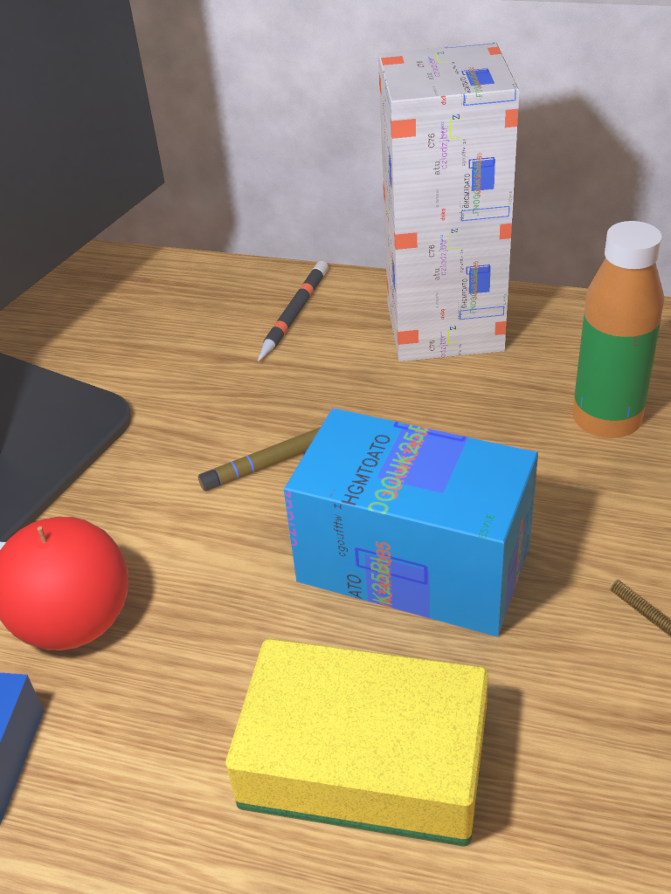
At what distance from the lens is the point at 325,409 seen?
712mm

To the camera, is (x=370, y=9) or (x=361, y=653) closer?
(x=361, y=653)

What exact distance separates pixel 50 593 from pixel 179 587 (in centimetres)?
9.0

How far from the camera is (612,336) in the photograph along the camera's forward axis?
62.1 centimetres

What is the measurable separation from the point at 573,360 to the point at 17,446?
1.252ft

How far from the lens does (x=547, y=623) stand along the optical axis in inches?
22.48

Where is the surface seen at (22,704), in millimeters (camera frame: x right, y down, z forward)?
(-156, 128, 524)

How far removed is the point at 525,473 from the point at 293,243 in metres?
0.53

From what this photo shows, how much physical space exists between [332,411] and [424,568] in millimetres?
105

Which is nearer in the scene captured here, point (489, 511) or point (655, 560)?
point (489, 511)

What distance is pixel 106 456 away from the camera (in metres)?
0.69

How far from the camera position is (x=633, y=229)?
1.973 feet

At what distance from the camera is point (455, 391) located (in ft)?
2.35

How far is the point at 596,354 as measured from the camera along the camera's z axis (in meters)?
0.64

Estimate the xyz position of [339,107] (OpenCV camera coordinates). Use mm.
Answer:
(3, -291, 903)

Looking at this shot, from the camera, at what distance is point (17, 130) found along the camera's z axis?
65.0 cm

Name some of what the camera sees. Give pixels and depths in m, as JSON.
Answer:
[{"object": "box", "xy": [447, 196], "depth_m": 0.657}, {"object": "marker", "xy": [256, 461], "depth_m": 0.665}]
